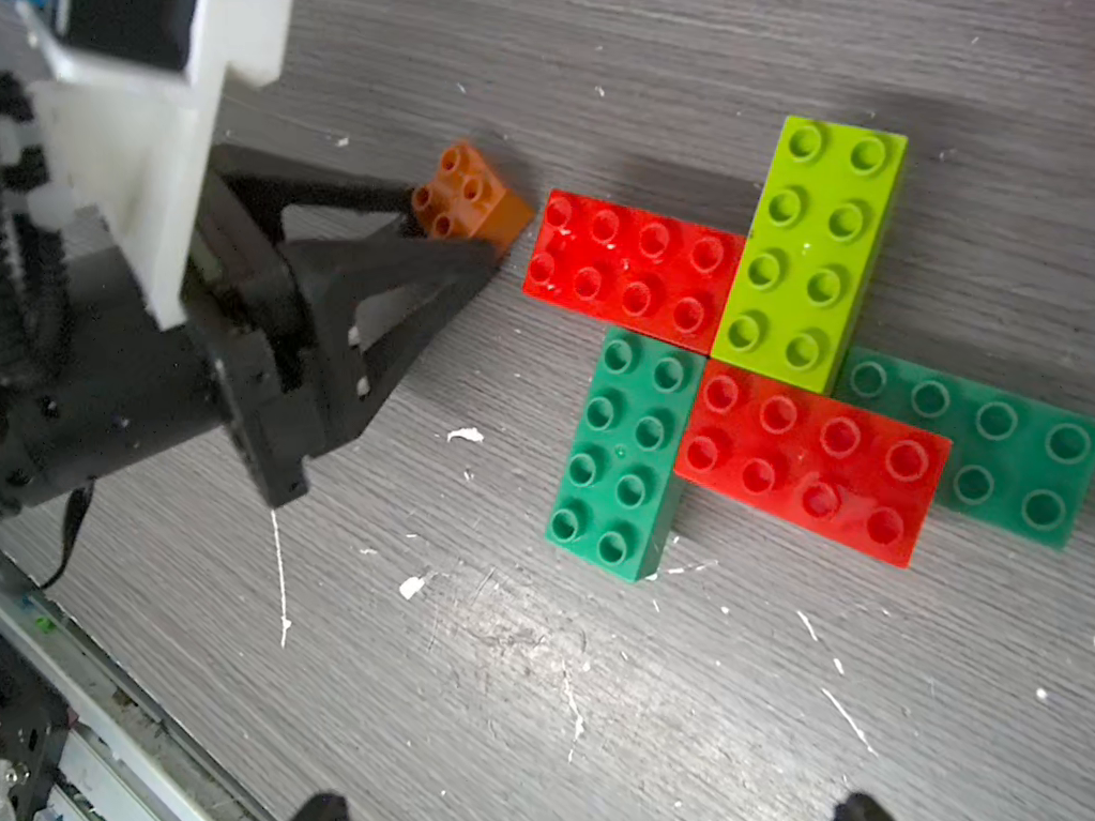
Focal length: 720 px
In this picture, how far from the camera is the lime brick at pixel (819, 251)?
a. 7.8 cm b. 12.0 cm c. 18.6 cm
c
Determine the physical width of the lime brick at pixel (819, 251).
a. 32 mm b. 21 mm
a
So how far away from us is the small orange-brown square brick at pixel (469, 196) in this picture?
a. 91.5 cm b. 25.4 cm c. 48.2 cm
b
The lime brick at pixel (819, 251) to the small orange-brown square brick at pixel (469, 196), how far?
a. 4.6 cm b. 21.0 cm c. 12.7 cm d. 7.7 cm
c
